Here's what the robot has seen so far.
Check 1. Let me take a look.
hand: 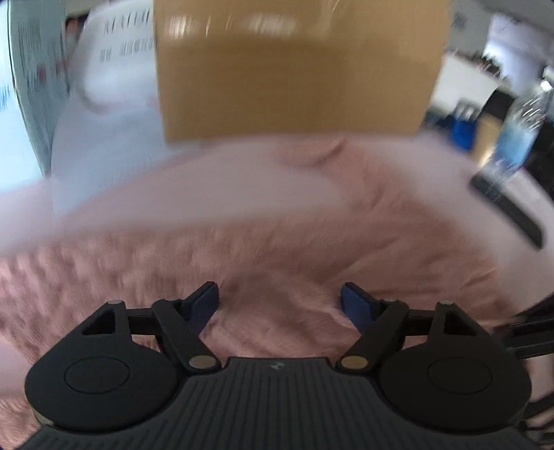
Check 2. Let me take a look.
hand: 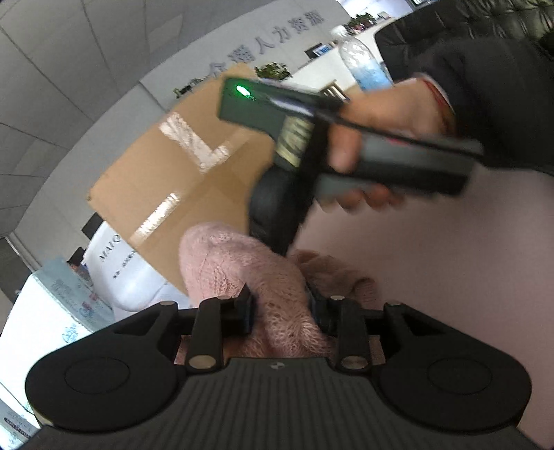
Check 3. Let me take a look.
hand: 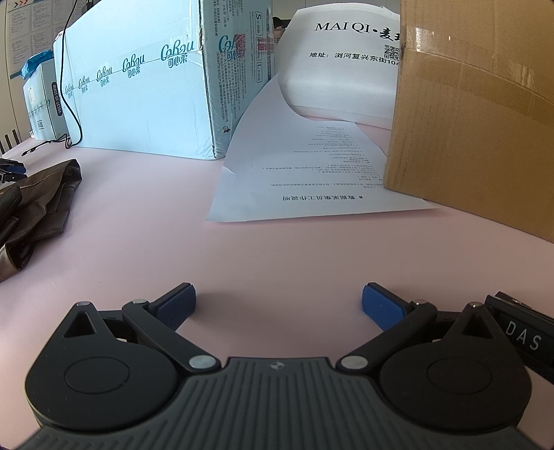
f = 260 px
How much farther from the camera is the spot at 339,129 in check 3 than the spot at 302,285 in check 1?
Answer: 22.3 cm
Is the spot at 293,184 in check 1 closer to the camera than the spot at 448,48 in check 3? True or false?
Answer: False
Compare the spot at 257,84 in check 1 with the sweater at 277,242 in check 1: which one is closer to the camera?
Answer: The sweater at 277,242 in check 1
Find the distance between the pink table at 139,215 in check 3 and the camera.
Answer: 22.0 cm
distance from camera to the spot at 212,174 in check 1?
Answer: 26.9 cm
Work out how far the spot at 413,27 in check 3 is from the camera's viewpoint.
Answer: 13.9 cm
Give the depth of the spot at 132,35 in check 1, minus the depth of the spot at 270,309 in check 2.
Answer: 22.8 cm
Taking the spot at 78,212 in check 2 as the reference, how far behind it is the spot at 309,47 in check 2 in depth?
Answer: 90.4 cm
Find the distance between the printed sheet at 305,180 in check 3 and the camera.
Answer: 26.0 cm
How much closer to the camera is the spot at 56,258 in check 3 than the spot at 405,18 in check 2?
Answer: 102.9 cm
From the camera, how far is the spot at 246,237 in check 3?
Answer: 19.3 cm
